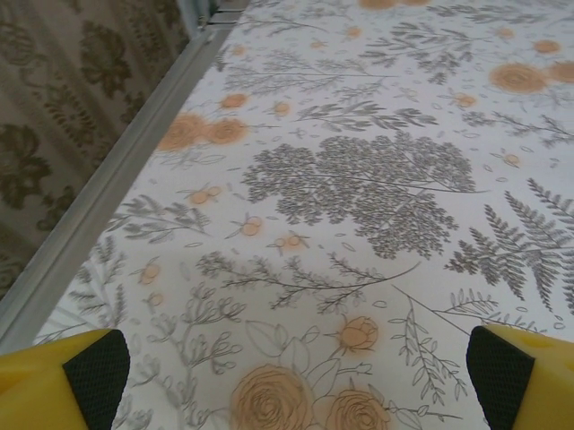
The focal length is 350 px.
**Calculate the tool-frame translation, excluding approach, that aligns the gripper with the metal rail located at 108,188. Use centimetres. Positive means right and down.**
-16.1, 3.9

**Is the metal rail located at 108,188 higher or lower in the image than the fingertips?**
higher

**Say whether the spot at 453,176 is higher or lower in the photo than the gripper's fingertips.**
higher

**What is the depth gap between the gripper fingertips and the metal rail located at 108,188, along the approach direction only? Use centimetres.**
21.3

